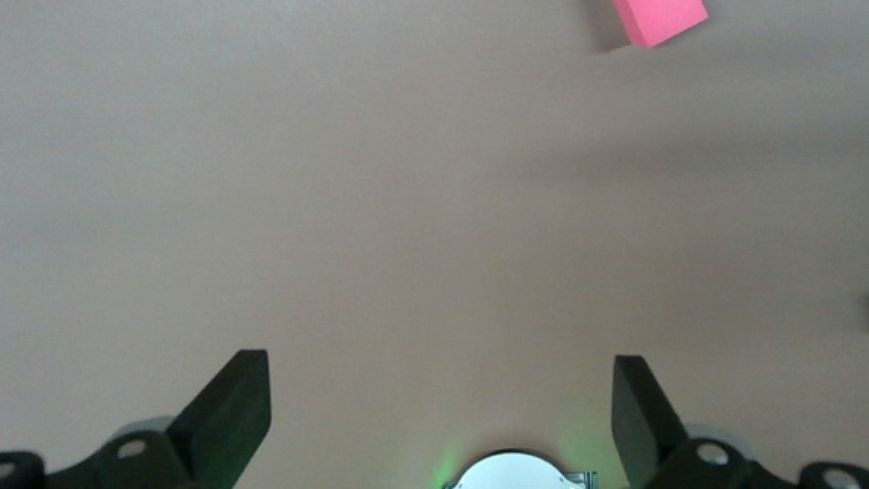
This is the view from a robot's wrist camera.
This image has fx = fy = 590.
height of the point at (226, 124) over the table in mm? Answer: 0
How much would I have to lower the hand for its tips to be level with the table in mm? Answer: 459
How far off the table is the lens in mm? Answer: 601
